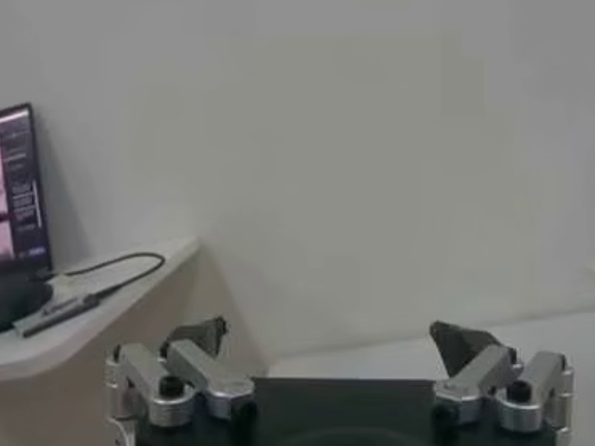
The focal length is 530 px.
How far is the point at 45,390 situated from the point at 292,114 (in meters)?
0.641

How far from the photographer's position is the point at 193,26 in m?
0.722

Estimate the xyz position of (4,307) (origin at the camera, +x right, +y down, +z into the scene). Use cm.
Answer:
(-30.5, 8.7, 55.7)

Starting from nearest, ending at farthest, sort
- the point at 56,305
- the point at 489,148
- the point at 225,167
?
the point at 56,305 < the point at 489,148 < the point at 225,167

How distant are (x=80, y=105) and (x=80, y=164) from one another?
8.9 centimetres

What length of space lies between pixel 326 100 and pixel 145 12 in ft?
0.939

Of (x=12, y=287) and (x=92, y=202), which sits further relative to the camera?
(x=92, y=202)

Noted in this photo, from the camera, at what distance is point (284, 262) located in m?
0.769

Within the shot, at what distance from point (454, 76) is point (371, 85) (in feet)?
0.351

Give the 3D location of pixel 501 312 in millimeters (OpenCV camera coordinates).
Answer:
(277, 120, 715)

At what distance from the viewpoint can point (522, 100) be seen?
0.651 meters

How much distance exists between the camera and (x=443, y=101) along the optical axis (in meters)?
0.672

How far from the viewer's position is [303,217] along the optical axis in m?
0.748

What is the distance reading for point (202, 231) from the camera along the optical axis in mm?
786

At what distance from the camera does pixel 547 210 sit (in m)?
0.674

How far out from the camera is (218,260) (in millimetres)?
791

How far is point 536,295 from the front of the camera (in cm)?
70.1

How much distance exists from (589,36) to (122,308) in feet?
2.051

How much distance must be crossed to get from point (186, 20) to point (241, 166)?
0.215 meters

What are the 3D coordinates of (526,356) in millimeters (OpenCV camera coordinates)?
(271, 158, 622)

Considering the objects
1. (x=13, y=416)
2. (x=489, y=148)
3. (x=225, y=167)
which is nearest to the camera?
(x=489, y=148)

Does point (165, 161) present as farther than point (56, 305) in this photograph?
Yes
